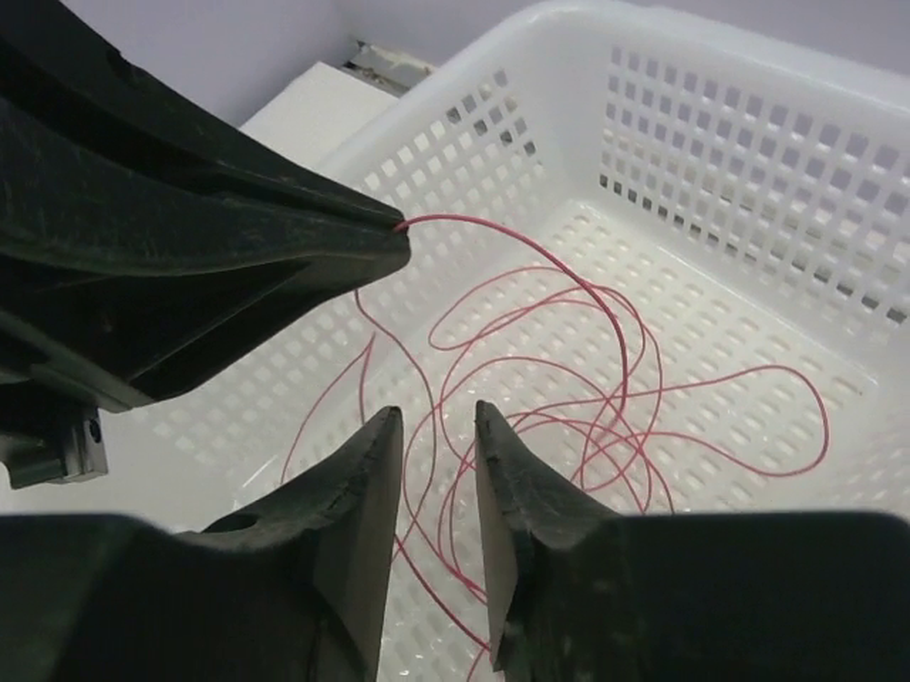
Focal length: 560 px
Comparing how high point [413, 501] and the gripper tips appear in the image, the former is lower.
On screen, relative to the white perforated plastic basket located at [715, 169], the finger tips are lower.
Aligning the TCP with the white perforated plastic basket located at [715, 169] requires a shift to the right.
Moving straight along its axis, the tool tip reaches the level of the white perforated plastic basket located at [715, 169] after 14 centimeters.
